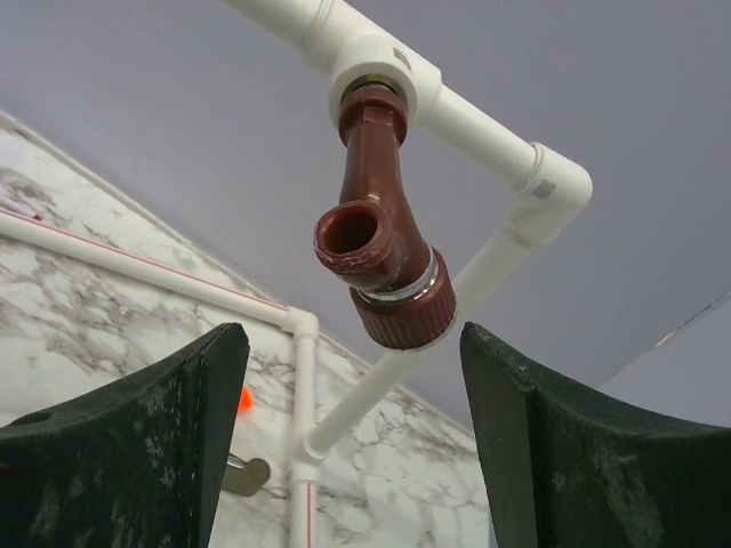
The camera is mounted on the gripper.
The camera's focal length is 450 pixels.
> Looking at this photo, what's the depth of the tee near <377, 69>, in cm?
Approx. 17.3 centimeters.
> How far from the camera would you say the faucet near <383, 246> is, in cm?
Approx. 10.4 centimeters.
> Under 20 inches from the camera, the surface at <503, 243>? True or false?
True.
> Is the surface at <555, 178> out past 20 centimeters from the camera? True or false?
True.
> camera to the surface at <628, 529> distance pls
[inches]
Approx. 2.3 inches.
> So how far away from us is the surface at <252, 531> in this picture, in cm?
Approx. 40.3 centimeters.
